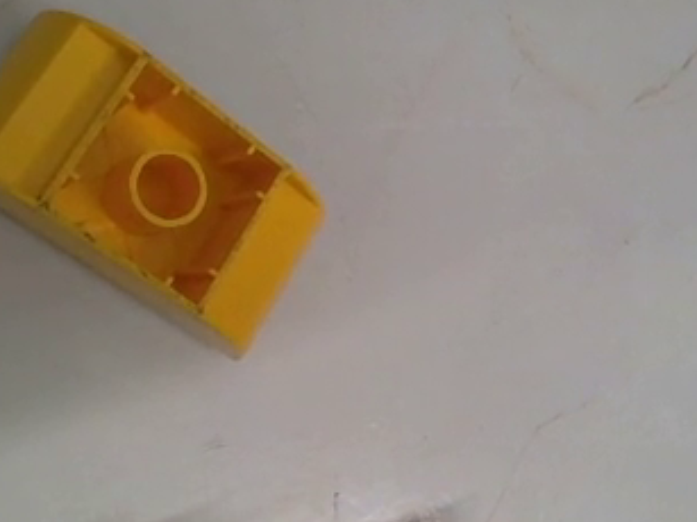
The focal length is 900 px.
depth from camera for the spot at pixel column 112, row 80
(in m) Roughly 0.147 meters from the viewpoint.
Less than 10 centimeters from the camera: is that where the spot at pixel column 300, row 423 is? No
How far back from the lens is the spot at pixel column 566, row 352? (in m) Roughly 0.220 meters from the viewpoint.
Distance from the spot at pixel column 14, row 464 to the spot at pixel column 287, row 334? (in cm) Looks like 5.7 centimeters.
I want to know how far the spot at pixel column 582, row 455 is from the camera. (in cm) It's roughly 22.1 centimeters from the lens.
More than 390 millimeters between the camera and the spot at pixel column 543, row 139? No
